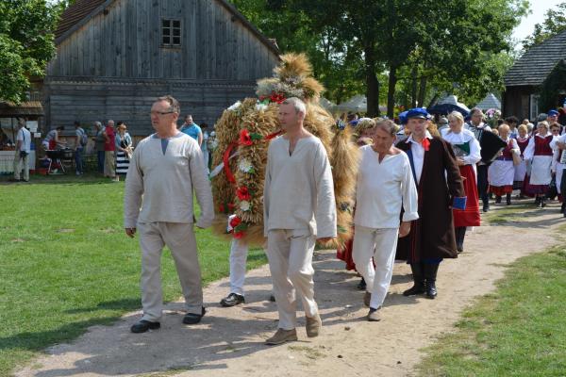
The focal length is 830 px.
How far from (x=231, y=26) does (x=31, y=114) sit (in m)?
8.97

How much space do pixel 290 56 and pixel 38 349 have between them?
366 centimetres

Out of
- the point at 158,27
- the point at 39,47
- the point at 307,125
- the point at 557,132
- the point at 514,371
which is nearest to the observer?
the point at 514,371

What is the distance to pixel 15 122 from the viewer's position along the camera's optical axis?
3822 centimetres

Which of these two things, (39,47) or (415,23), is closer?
(39,47)

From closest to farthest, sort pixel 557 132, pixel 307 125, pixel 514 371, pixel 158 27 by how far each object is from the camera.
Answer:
pixel 514 371, pixel 307 125, pixel 557 132, pixel 158 27

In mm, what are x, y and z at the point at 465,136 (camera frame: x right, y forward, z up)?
(2643, 11977, 758)

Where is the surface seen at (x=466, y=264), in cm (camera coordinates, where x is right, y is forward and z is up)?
(242, 1093, -100)

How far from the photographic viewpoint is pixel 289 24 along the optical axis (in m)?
41.4

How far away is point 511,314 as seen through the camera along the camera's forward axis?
8016 millimetres

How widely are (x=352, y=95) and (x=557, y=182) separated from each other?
45093 millimetres

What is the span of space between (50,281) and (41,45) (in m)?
20.3

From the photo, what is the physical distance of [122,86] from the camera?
33125mm

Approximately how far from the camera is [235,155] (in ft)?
26.3

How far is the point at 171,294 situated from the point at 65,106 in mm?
24749

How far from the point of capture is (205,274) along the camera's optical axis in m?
10.0

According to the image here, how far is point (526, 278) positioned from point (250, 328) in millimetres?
3885

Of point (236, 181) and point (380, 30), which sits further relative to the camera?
point (380, 30)

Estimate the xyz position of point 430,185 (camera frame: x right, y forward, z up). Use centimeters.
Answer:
(159, 893, 4)

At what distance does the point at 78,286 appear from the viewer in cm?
930

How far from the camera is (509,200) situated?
1938cm

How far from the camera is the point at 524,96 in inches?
1715

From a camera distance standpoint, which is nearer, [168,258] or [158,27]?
[168,258]
